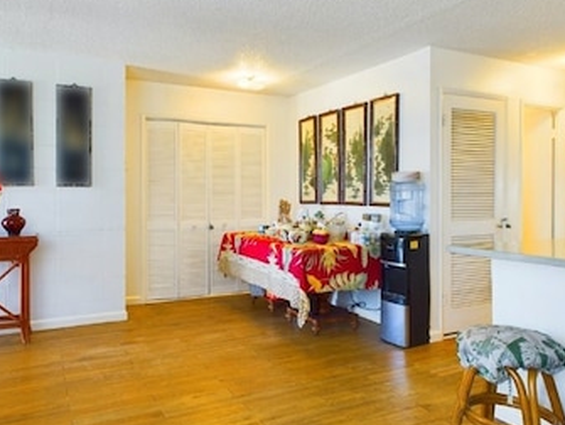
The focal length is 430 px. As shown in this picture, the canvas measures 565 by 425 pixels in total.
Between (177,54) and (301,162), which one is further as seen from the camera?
(301,162)

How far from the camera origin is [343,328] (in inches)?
168

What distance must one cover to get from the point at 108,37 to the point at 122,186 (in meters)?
1.44

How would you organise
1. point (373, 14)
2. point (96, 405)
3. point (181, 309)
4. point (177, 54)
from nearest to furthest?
point (96, 405)
point (373, 14)
point (177, 54)
point (181, 309)

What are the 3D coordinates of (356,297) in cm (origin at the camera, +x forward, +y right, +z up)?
(466, 73, -89)

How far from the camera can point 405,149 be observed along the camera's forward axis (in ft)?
13.8

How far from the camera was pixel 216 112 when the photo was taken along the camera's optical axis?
17.3ft

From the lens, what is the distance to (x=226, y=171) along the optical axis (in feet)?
17.7

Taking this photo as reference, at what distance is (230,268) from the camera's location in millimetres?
4945

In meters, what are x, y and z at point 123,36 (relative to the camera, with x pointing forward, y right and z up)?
(3.42, -1.35, 1.49)

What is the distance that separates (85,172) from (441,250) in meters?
3.41

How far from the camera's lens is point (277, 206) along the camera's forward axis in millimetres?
5775

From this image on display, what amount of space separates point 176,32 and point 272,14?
2.72 ft

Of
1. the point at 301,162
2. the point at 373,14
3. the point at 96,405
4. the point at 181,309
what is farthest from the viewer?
the point at 301,162

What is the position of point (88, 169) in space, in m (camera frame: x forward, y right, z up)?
(4.00, -1.94, 0.43)

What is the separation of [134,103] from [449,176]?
3.41m

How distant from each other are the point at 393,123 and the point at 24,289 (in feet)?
12.2

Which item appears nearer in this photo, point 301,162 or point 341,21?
point 341,21

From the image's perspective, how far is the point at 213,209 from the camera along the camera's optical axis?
5.30m

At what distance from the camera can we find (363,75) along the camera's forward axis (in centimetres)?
471

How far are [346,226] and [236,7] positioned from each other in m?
2.57

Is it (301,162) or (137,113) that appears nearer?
(137,113)

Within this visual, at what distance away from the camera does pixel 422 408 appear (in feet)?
8.76
